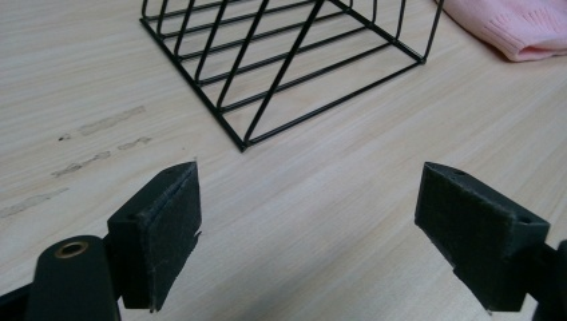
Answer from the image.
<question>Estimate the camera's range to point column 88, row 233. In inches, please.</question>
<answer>approx. 5.5 inches</answer>
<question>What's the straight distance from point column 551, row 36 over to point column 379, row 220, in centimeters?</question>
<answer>approx. 27.6 centimeters</answer>
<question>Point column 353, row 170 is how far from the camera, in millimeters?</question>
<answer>approx. 182 millimeters</answer>
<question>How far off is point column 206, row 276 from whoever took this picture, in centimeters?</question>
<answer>approx. 13.6 centimeters</answer>
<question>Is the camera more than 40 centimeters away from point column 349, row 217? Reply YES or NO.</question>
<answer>NO</answer>
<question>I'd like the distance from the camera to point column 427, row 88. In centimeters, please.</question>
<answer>approx. 24.0 centimeters</answer>
